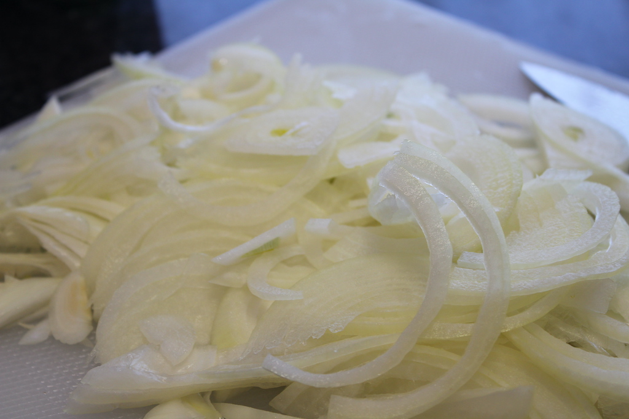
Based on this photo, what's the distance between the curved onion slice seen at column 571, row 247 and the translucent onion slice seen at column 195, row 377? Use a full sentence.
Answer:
Taking depth into account, the curved onion slice seen at column 571, row 247 and the translucent onion slice seen at column 195, row 377 are 4 in apart.
